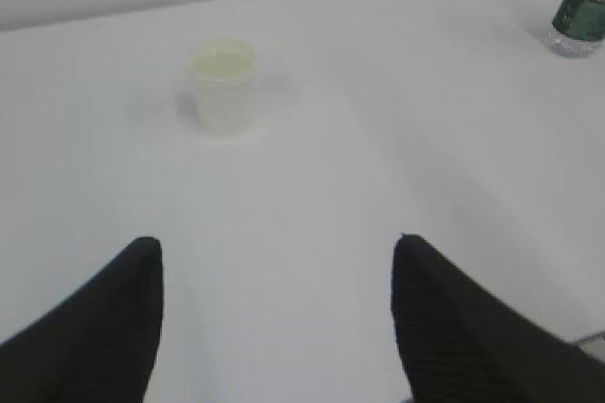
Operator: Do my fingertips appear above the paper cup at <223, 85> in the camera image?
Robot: No.
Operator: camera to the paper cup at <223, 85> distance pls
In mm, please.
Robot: Roughly 482 millimeters.
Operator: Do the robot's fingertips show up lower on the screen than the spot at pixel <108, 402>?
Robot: No.
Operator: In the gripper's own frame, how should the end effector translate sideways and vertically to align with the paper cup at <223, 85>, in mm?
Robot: Left: 47 millimeters and down: 54 millimeters.
